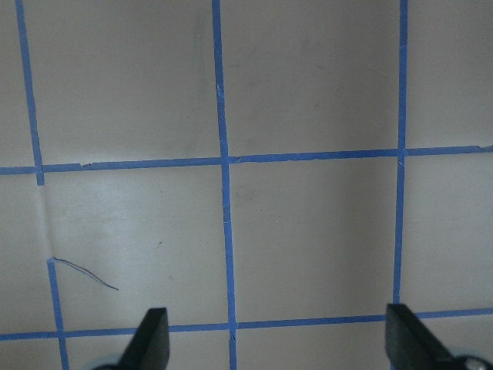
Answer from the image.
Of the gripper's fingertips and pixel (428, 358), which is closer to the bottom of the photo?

pixel (428, 358)

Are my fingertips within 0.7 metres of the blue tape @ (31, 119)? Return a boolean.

true

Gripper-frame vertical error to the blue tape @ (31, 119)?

up by 0.112 metres

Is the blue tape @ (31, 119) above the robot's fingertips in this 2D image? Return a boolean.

true

